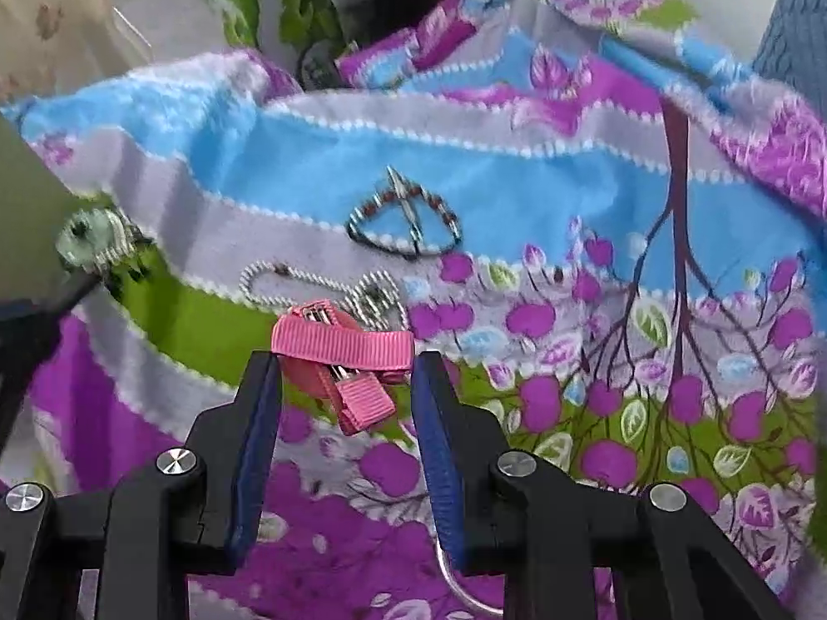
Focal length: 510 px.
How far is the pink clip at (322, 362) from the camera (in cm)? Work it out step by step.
Real size ≈ 2.8 cm
Opposite edges: (271, 343), (381, 384)
Apparent size = √((381 - 271)² + (384 - 343)²) = 117 px
Depth = focal length · real size / apparent size = 510 · 2.8 / 117 = 12.2 cm
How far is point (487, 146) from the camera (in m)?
0.289
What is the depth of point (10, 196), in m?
0.251
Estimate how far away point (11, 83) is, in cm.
55.3
